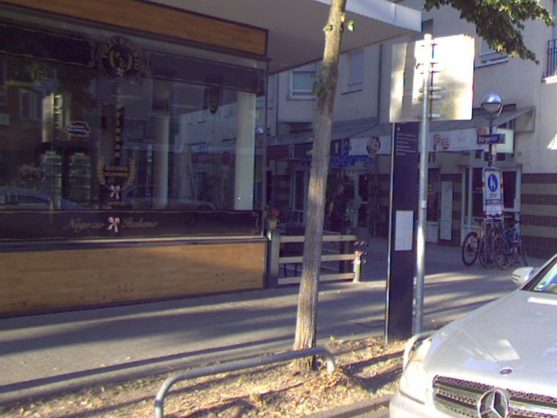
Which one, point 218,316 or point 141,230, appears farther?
point 141,230

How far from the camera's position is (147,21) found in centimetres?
943

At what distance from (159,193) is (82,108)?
5480mm

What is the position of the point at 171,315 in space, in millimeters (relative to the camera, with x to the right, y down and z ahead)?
(-1175, 1162, 8597)

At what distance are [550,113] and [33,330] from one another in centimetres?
1317

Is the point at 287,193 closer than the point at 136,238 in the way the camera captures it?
No

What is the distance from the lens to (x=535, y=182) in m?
17.2

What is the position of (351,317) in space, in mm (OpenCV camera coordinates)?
(908, 1270, 8876)

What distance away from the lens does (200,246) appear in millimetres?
9994

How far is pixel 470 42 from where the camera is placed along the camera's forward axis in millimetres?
6457

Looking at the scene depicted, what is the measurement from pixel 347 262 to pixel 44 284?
5.04 m

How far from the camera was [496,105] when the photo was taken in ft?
49.3

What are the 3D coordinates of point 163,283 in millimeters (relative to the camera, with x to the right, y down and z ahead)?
(-1421, 911, 9656)

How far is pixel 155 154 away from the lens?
47.6 ft

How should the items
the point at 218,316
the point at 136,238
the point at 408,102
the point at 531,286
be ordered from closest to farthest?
the point at 531,286
the point at 408,102
the point at 218,316
the point at 136,238

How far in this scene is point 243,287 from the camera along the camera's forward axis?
10.4 metres

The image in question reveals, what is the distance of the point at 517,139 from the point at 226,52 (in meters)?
9.96

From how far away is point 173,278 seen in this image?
9744mm

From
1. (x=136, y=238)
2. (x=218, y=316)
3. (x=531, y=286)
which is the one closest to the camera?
(x=531, y=286)

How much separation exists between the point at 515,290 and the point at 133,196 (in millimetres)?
11049

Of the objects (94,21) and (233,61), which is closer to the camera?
(94,21)

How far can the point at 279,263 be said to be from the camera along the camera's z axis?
12.6m

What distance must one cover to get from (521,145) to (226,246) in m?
10.3
